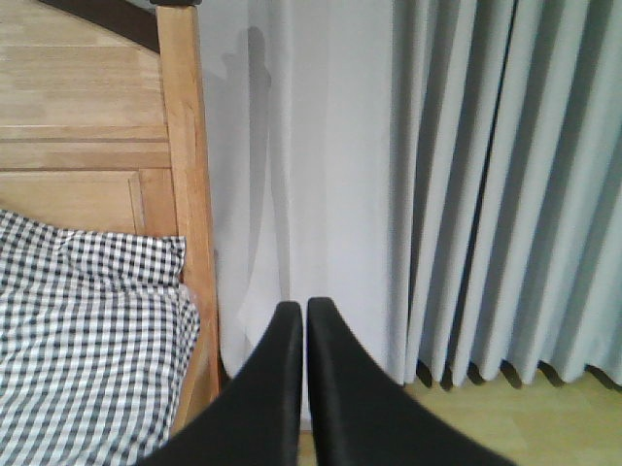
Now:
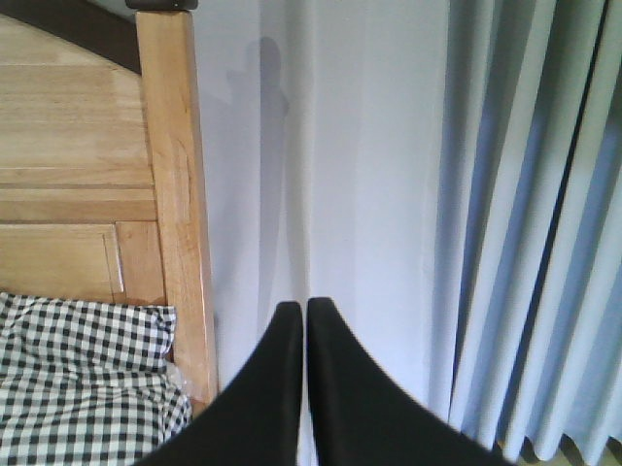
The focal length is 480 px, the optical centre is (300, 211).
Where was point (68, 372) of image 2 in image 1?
[104, 283]
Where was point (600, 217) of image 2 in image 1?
[521, 172]
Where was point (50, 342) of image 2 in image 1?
[89, 261]
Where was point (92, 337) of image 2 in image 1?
[121, 258]
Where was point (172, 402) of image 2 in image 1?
[184, 307]
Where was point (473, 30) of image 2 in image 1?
[415, 21]
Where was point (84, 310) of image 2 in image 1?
[113, 238]
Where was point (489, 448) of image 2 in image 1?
[442, 370]
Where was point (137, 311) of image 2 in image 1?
[155, 240]
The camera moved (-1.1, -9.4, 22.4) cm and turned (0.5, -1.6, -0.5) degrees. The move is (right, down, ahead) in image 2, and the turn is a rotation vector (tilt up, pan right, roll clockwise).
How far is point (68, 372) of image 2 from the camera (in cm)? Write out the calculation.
Same point in image 1: (104, 283)
Lens distortion: small
With the camera's turn undone = (104, 283) rotated by (-0.5, 1.6, 0.5) degrees = (119, 285)
Disparity in y = 285 - 372 = -87 px
Pixels from centre = 285 - 211 = 74 px
Depth = (focal length * move down - pixels from centre * move ahead) / disparity = (480 * (-9.4) - 74 * 22.4) / (-87) = (-4512 - 1657.6) / (-87) = -6169.6 / (-87) = 70.9 cm
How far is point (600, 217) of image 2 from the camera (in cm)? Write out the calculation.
Same point in image 1: (521, 172)
Lens distortion: small
With the camera's turn undone = (521, 172) rotated by (-0.5, 1.6, 0.5) degrees = (538, 178)
Disparity in x = 538 - 600 = -62 px
Pixels from centre = 538 - 300 = 238 px
Depth = (focal length * move right - pixels from centre * move ahead) / disparity = (480 * (-1.1) - 238 * 22.4) / (-62) = (-528 - 5331.2) / (-62) = -5859.2 / (-62) = 94.5 cm
